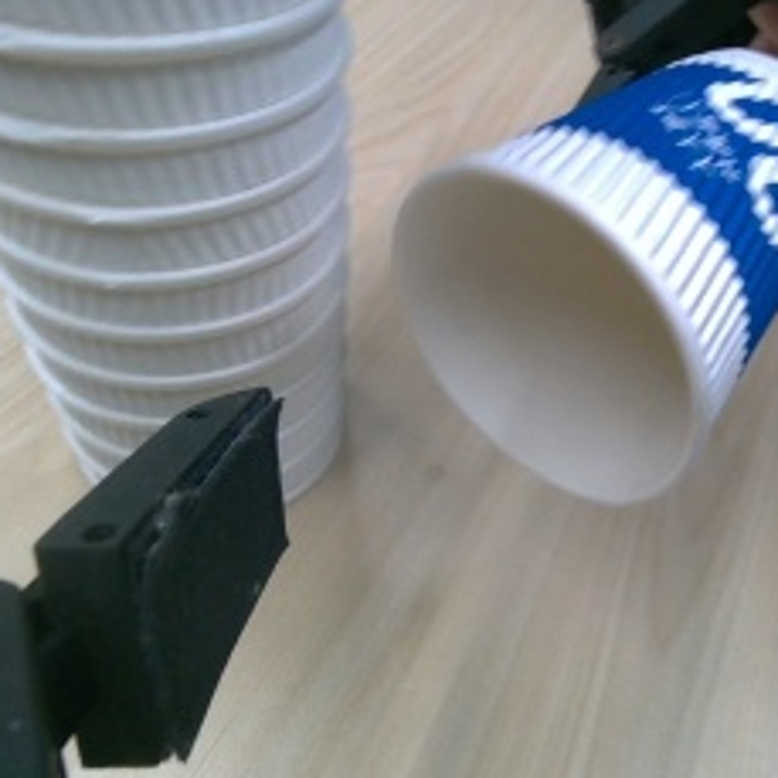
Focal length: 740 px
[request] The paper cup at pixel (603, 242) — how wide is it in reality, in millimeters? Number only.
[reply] 65
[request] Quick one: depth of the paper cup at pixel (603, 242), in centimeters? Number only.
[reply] 11
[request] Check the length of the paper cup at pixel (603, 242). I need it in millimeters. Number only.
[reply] 97
